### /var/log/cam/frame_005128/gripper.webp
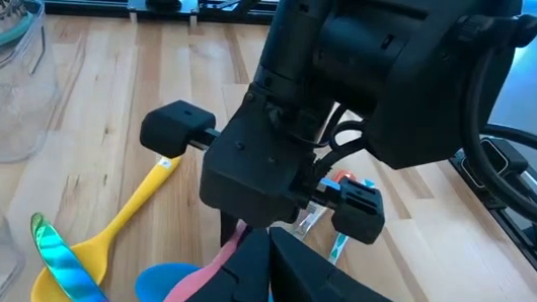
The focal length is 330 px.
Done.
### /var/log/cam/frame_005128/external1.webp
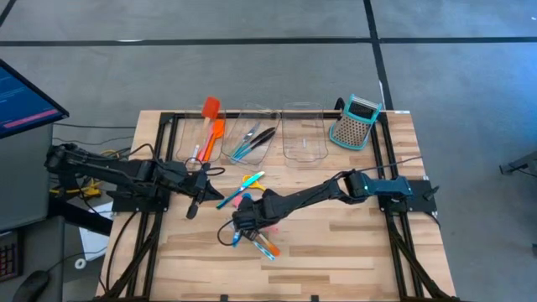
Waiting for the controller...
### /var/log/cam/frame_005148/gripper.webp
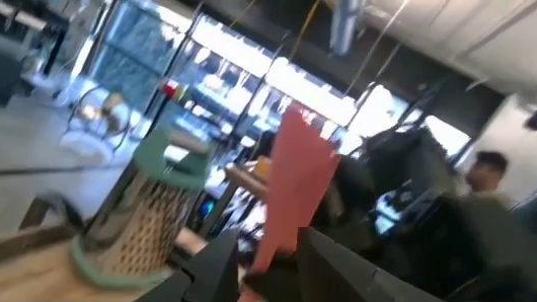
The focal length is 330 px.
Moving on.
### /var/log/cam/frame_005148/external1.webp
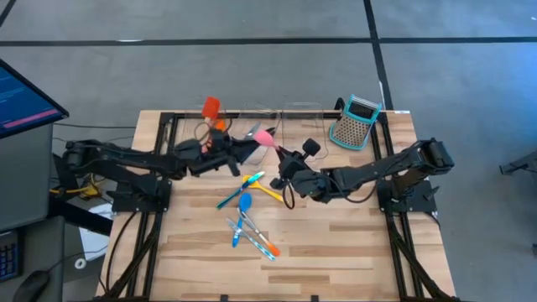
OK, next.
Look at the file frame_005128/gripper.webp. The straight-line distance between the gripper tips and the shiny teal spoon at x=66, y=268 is 20 centimetres.
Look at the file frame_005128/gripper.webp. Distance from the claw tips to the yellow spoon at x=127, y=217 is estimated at 22 centimetres.
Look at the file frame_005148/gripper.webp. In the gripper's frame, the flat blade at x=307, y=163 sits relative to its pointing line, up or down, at 2 centimetres up.
